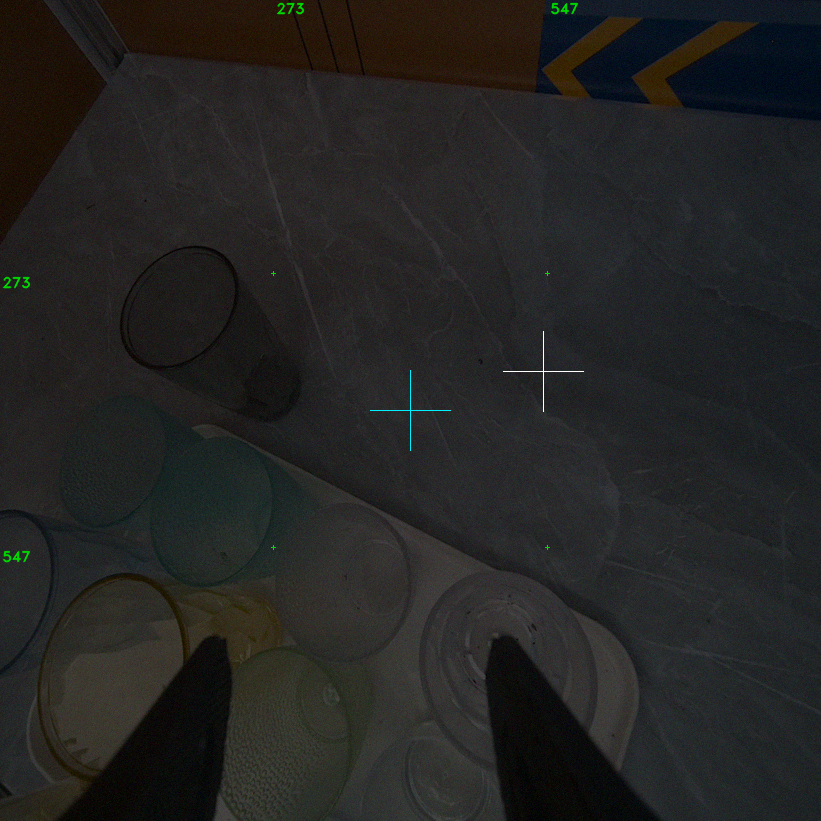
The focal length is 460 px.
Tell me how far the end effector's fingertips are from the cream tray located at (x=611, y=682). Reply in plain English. The distance from the fingertips to the cream tray located at (x=611, y=682) is 0.272m.
